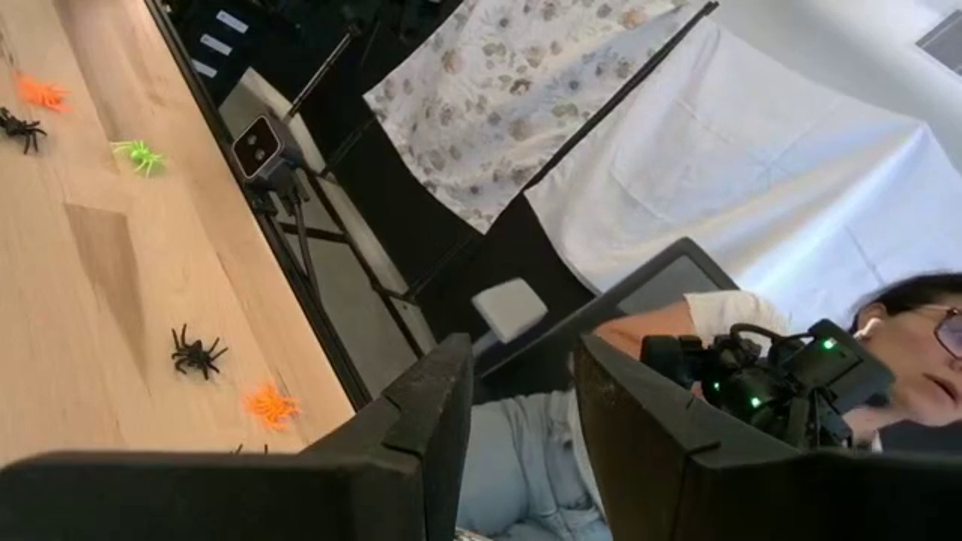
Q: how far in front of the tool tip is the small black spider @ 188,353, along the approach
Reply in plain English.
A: Roughly 13.4 centimeters ahead of the tips.
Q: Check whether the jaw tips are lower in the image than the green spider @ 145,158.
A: Yes.
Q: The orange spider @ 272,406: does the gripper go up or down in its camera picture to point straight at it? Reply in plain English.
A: It's down.
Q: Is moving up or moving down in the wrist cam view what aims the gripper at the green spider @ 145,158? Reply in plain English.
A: Direction: up.
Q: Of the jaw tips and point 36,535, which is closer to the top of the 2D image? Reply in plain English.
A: The jaw tips are nearer the top of the 2D image than point 36,535.
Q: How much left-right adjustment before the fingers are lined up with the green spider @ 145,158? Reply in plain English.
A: About 24.9 centimeters to the left.
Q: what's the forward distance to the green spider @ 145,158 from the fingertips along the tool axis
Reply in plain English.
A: About 24.8 centimeters along the axis.
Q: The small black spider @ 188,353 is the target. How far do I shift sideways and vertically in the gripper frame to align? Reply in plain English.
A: Move 17.1 centimeters to the left and 7.5 centimeters down.
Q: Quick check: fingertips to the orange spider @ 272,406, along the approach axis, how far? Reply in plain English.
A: 14.0 centimeters more.
